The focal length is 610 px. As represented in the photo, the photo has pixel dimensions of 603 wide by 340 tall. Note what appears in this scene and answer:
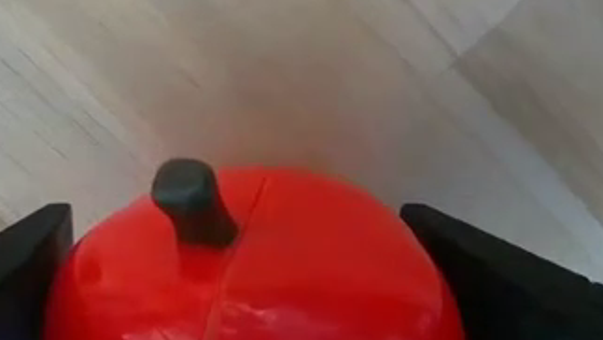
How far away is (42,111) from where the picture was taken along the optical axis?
0.355 feet

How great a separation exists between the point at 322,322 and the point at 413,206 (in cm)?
4.6

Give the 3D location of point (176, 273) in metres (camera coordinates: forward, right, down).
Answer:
(0.072, -0.015, 0.012)

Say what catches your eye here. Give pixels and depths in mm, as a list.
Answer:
- red apple (256,312): 70 mm

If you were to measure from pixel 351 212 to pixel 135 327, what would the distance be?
0.034 meters

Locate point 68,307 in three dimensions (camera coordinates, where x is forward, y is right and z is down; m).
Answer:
(0.074, -0.030, 0.018)

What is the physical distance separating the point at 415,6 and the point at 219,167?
45 mm

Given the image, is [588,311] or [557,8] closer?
[588,311]

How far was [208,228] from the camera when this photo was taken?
0.239 feet

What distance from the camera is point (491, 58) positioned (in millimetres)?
109

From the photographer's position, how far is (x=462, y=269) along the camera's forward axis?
0.304 ft

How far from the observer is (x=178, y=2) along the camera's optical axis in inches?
4.10

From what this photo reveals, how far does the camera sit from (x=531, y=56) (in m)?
0.109

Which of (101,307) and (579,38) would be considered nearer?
(101,307)

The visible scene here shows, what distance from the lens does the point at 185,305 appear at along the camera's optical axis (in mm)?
70

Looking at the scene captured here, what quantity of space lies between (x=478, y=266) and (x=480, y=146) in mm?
31

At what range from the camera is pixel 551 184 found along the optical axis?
4.55 inches
